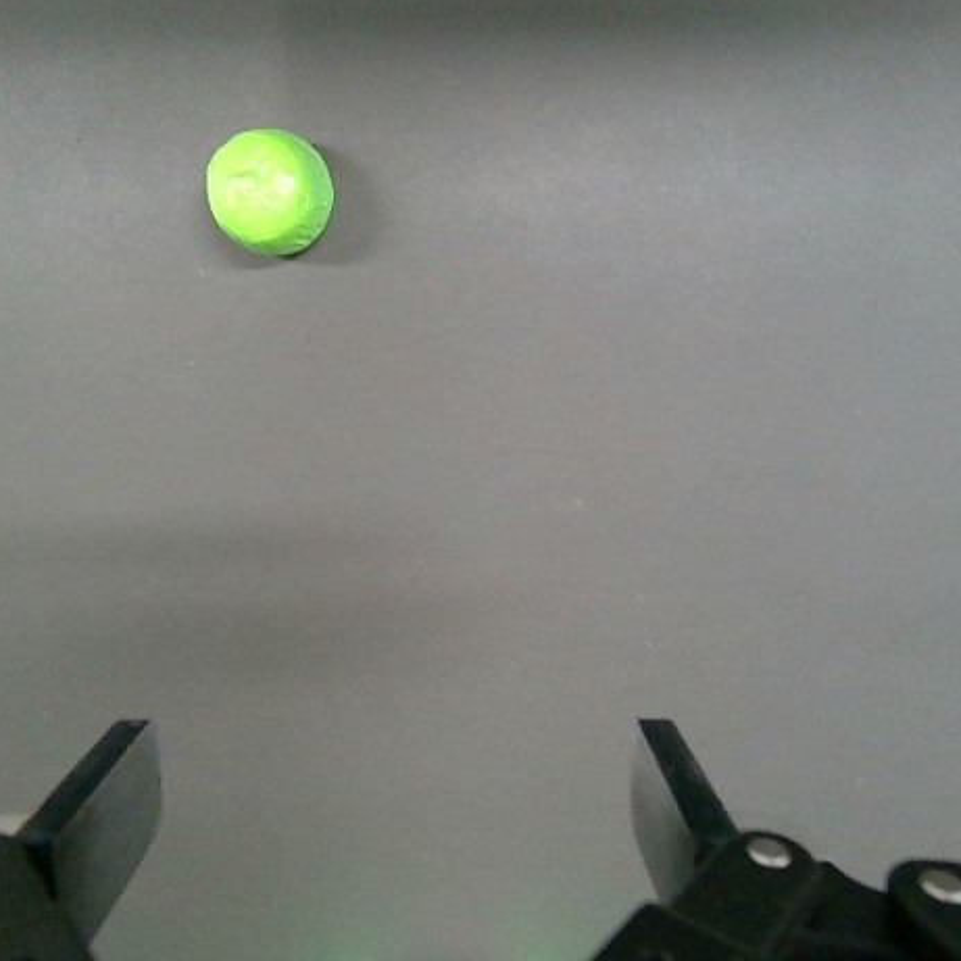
Question: How wide should I open the fingers to get around the apple? Answer in millimetres.
Answer: 80 millimetres

